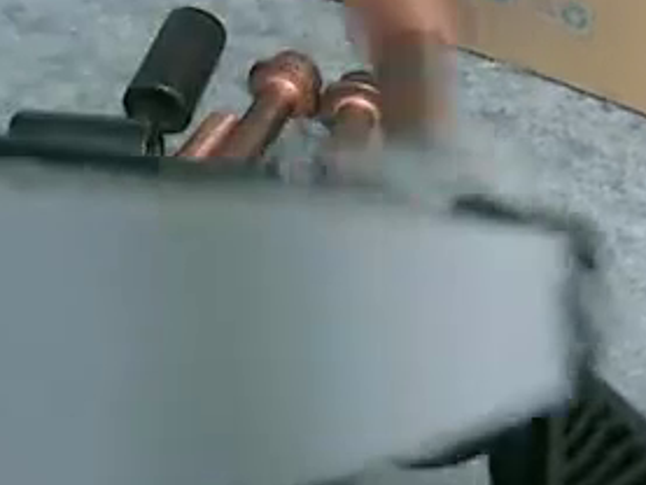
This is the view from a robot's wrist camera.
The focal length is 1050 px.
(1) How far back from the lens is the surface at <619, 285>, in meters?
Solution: 0.248 meters
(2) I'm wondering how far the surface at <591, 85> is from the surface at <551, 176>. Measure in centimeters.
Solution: 3.5 centimeters
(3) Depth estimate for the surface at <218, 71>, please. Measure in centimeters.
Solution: 30.3 centimeters
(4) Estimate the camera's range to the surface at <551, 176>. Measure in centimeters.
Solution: 27.3 centimeters
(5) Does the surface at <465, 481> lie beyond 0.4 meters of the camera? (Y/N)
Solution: N
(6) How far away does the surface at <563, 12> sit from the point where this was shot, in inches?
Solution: 10.9 inches
